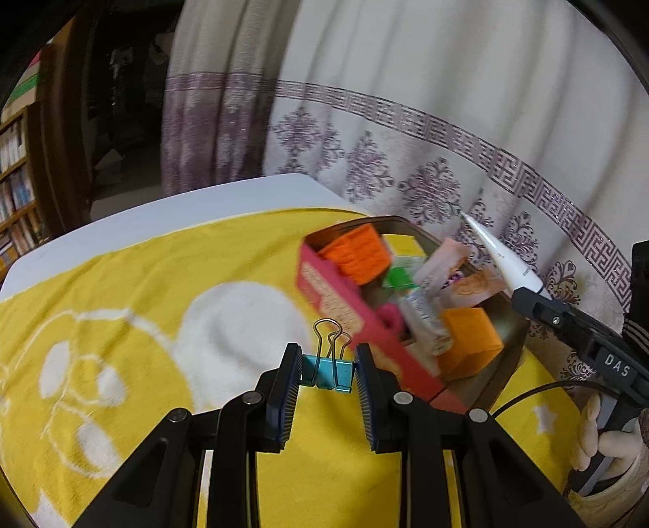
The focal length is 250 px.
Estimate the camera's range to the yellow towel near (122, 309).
The depth is 21.0cm.

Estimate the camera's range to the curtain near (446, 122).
The depth is 32.6cm.

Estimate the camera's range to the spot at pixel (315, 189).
The depth is 51.1cm.

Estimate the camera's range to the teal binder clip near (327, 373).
The depth is 11.5cm.

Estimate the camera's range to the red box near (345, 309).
The depth is 22.3cm.

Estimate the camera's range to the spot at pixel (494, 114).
The depth is 26.1cm.

